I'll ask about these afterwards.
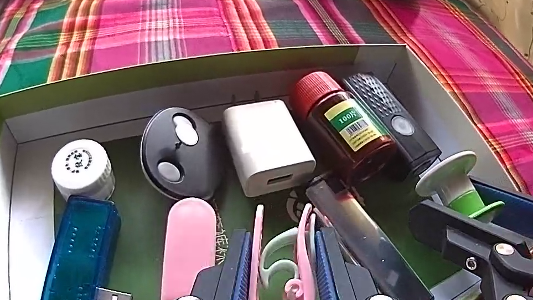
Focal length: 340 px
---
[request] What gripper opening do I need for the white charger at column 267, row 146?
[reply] 0.033m
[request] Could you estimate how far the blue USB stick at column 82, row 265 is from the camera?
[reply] 0.105m
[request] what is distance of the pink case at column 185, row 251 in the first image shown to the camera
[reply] 0.109m
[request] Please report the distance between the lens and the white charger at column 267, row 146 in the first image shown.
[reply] 0.147m
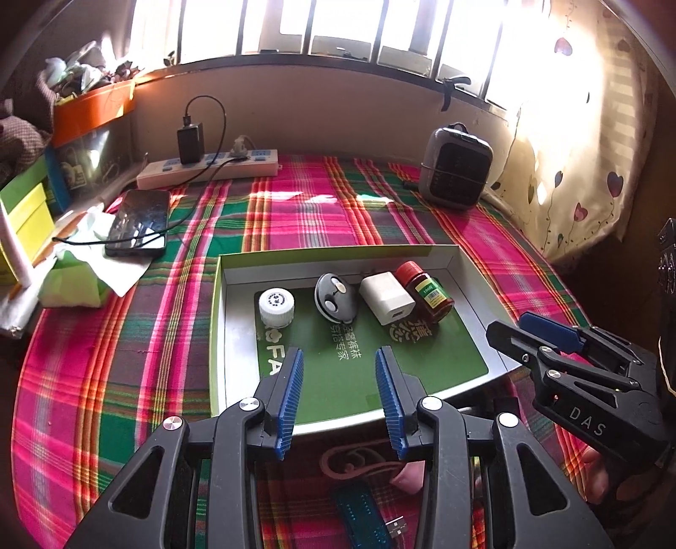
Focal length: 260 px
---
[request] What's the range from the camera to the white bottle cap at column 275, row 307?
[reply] 0.187m
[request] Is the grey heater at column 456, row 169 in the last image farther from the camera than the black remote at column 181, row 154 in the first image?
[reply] yes
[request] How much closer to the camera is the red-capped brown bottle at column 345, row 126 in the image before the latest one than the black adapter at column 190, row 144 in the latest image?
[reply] 0.176m
